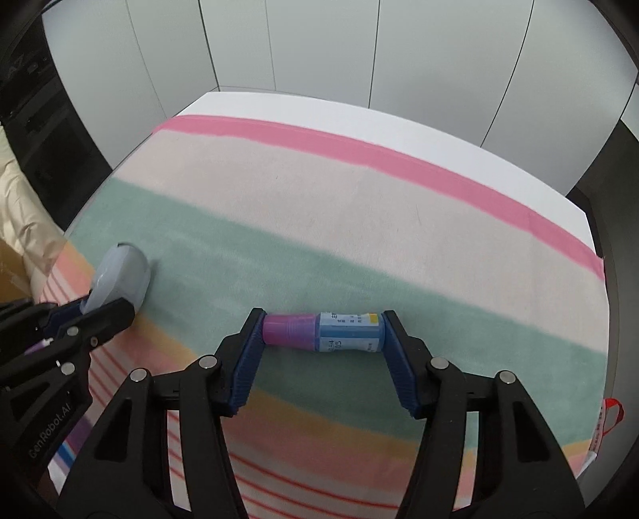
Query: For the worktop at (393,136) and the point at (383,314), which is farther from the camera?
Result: The worktop at (393,136)
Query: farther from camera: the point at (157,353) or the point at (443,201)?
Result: The point at (443,201)
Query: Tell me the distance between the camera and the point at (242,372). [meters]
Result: 0.076 m
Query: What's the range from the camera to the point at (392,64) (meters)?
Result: 0.648 m
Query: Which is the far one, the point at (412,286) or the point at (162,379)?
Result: The point at (412,286)
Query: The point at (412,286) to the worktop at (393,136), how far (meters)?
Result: 0.140 m
